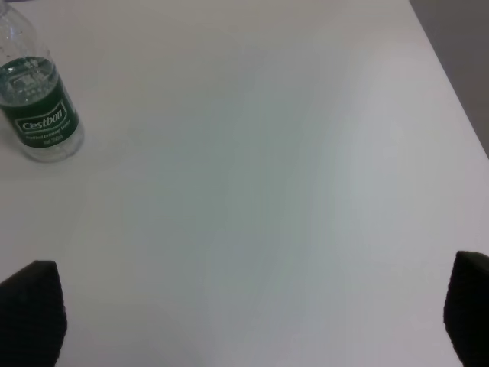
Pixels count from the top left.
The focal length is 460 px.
jaw alignment to the bottle near column 38, row 115 ... 124 millimeters left; 1 millimeter up
lens-to-bottle near column 38, row 115 distance ... 289 millimeters
